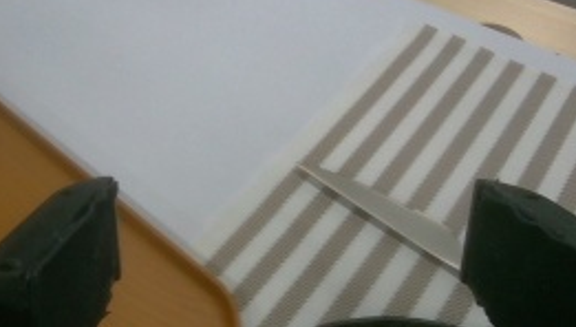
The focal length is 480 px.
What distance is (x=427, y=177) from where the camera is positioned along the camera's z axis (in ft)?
1.001

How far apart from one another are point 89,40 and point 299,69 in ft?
0.580

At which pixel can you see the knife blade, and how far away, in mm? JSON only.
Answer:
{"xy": [380, 208], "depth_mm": 290}

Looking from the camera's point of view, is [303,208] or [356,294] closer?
[356,294]

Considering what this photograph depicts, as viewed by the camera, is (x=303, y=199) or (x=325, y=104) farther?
(x=325, y=104)

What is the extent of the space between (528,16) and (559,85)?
8.5 cm

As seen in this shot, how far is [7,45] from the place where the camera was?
38.1 cm

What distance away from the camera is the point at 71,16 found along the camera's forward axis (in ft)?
1.329

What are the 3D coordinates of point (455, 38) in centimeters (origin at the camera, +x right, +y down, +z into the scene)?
(13.0, -9.7, 38.7)

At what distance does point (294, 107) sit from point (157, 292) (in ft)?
0.527

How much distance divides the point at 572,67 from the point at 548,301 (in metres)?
0.349

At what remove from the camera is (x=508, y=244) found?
85 millimetres

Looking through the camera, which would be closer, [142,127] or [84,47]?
[142,127]

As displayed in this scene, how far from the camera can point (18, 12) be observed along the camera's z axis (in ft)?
1.340

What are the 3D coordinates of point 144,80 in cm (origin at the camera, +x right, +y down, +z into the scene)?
(-11.0, -6.3, 35.8)

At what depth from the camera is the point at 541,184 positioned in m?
0.304

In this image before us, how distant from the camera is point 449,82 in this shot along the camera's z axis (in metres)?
0.358

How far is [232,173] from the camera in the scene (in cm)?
30.6
